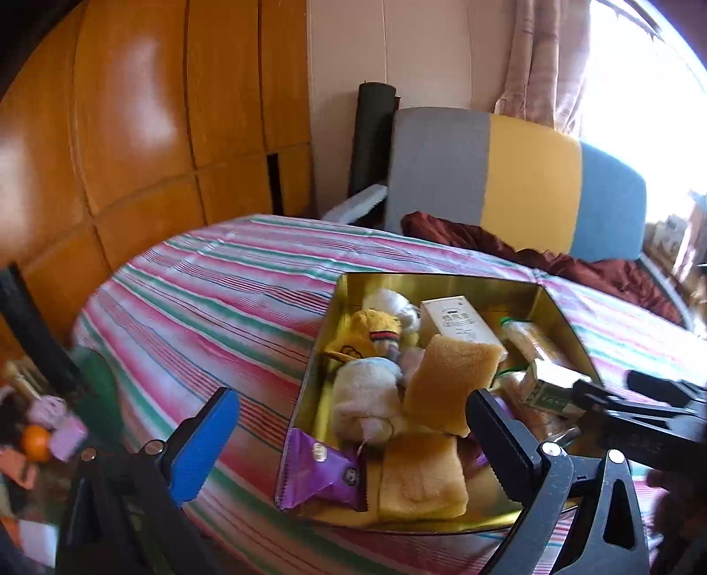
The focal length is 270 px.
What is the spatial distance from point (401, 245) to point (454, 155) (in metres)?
0.608

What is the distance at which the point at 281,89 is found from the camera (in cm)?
84.3

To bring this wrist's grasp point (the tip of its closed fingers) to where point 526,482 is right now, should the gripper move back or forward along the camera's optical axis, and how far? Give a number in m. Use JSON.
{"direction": "back", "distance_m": 0.079}

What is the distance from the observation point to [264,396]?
247mm

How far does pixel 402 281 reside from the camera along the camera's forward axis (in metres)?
0.324

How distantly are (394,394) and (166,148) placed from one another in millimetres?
870

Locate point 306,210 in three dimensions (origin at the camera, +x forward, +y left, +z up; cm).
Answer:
(128.3, 22.4, 49.6)

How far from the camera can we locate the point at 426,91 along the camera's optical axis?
0.892 m

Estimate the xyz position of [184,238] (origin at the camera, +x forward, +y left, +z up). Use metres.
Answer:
(0.625, 0.456, 0.195)

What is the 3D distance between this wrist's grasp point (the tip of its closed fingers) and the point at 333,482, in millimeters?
79

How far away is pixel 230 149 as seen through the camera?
2.522 ft

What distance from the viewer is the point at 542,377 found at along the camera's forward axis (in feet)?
0.546

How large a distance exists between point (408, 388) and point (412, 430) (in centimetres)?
3.2

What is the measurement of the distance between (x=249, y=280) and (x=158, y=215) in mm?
494

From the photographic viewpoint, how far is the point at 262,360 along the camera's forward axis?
0.285 meters

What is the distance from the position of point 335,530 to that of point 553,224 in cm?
104.3

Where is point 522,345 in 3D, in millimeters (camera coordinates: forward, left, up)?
(252, -187, -39)

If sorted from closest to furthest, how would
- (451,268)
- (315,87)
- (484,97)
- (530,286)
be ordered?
(530,286) < (451,268) < (484,97) < (315,87)

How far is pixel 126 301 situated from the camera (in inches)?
15.44

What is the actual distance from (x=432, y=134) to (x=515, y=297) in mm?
833

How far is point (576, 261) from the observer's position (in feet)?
1.291

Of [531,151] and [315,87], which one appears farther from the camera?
[315,87]

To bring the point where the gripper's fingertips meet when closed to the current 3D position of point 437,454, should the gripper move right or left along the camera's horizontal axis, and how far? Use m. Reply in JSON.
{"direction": "right", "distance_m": 0.057}

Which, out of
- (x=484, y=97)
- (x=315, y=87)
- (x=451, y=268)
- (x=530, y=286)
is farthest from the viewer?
(x=315, y=87)

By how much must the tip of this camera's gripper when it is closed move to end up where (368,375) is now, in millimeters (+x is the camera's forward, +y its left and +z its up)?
(76, -14, -16)

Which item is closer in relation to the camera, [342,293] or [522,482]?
[522,482]

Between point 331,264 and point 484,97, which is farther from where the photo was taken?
point 484,97
